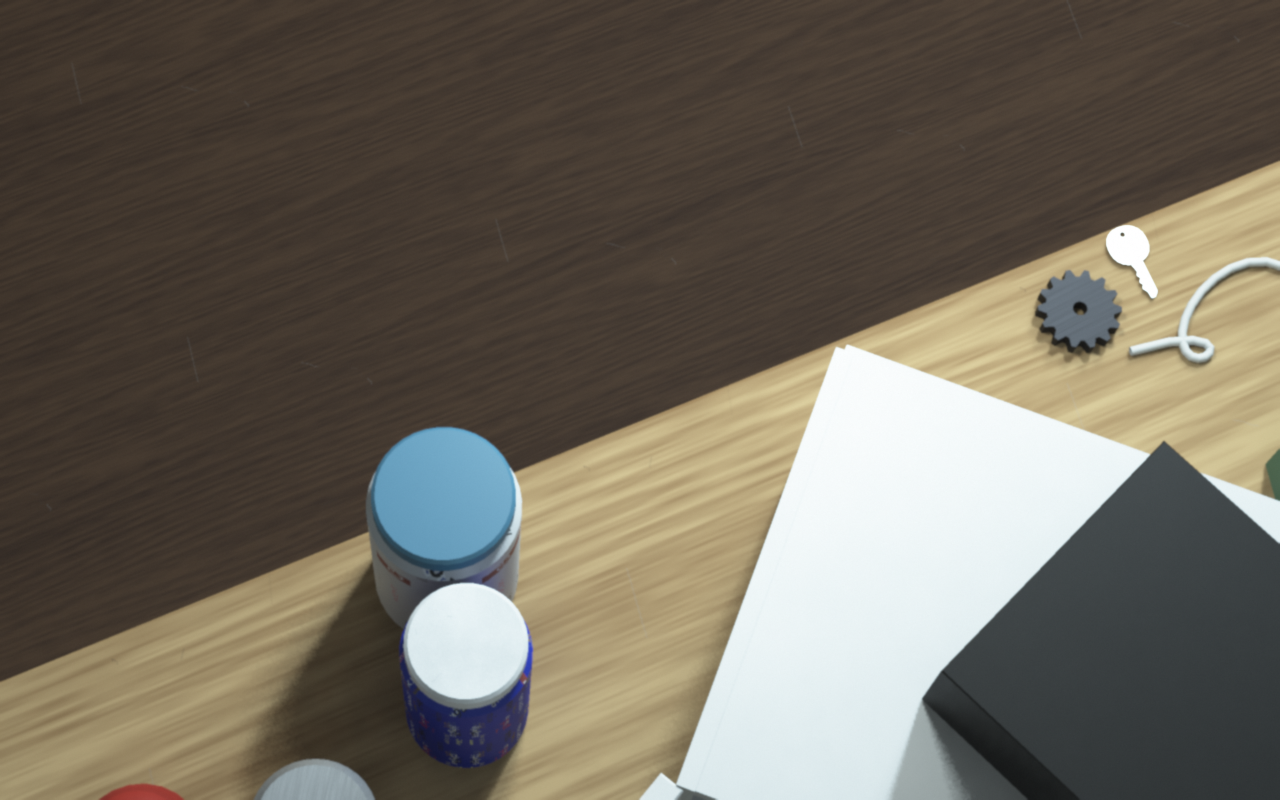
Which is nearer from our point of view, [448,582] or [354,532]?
[448,582]

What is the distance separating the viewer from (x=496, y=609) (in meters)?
1.28

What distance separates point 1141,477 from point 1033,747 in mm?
148

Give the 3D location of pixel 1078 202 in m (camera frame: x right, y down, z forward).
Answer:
(0.431, -0.194, 2.454)

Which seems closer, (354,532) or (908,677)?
(908,677)

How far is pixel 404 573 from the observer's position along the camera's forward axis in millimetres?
1307

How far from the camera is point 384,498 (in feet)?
4.25

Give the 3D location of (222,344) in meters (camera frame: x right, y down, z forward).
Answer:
(-0.393, -0.052, 2.347)

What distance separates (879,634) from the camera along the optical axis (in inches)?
48.95

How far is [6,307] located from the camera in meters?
2.35

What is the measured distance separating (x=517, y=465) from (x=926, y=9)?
639 mm

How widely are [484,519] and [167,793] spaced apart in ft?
0.76

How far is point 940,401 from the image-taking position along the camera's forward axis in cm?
128.9

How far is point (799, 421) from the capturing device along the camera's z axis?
148.4 cm

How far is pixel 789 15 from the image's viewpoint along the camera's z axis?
2.51 metres

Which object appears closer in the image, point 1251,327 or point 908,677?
point 908,677

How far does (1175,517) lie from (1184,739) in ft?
0.36

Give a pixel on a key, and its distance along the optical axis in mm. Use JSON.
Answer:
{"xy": [1131, 254], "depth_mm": 1532}
